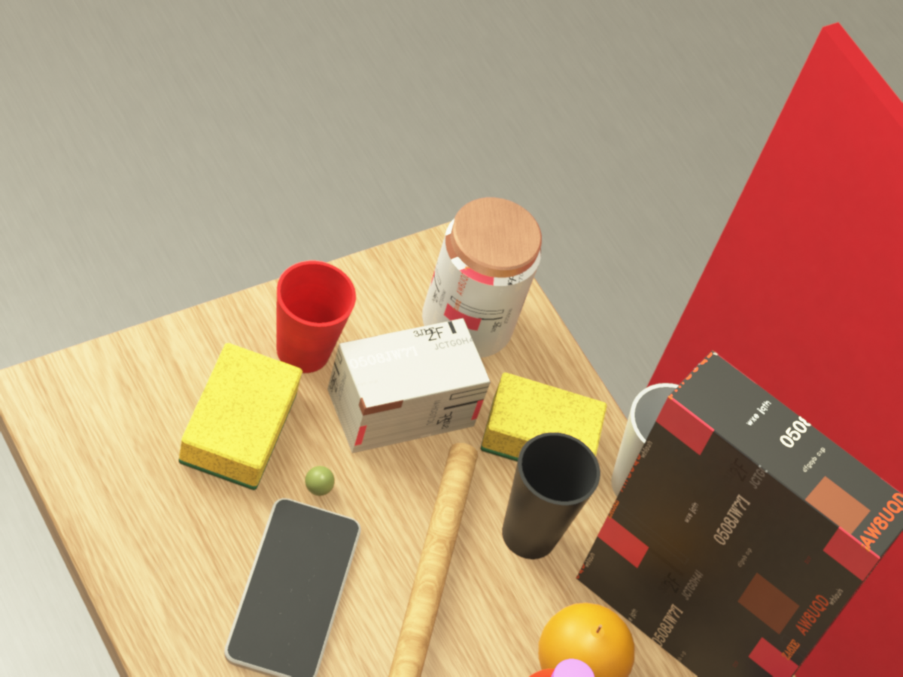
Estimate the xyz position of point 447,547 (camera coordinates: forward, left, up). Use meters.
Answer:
(1.672, 0.003, -0.171)

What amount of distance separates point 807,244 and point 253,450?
28.16 inches

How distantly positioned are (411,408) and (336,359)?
7.8 centimetres

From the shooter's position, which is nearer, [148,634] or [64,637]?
[148,634]

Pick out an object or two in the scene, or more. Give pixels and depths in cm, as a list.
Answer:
- ball [320, 481]: 168.5 cm
- box [407, 385]: 169.5 cm

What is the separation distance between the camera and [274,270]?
9.653 feet

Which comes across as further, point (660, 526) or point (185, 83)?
point (185, 83)

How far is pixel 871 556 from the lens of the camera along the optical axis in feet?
4.708

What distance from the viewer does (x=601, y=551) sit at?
1654 millimetres

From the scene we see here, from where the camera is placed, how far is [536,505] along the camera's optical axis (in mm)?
1625

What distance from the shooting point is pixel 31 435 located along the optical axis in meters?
1.685

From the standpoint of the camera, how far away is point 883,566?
217.4 cm

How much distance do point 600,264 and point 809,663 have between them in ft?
2.857

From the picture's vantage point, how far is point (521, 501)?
5.381 feet

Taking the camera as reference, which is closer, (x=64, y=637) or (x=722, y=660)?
(x=722, y=660)

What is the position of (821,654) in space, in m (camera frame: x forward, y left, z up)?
(2.338, -0.424, -0.362)

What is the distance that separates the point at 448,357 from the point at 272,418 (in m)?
0.157

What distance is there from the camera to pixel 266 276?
2934 mm
